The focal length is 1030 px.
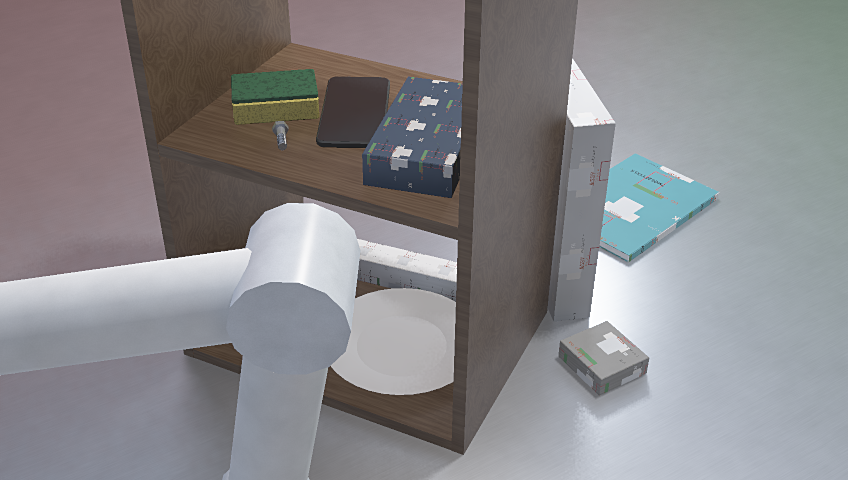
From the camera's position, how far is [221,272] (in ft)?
2.348

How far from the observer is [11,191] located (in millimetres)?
1621

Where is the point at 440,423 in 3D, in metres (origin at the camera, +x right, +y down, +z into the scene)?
(0.019, 0.214, 1.206)

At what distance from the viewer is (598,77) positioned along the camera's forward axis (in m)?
1.940

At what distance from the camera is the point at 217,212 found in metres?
1.277

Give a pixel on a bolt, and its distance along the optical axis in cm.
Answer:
(280, 133), 112.3 cm

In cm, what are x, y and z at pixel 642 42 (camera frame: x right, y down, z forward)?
(43.6, -39.4, 206.2)

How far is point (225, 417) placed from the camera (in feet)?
4.047

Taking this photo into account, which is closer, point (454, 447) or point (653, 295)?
point (454, 447)

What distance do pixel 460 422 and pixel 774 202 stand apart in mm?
724

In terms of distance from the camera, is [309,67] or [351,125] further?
[309,67]

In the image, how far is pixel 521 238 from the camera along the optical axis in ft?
3.842

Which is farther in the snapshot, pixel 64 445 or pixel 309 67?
pixel 309 67

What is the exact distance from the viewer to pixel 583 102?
124.4cm

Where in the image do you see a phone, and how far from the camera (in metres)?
(352, 111), 1.171 metres

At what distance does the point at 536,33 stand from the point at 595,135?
0.226 metres

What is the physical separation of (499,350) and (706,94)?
893 mm

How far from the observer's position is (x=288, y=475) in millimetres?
821

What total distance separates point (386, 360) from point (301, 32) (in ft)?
3.302
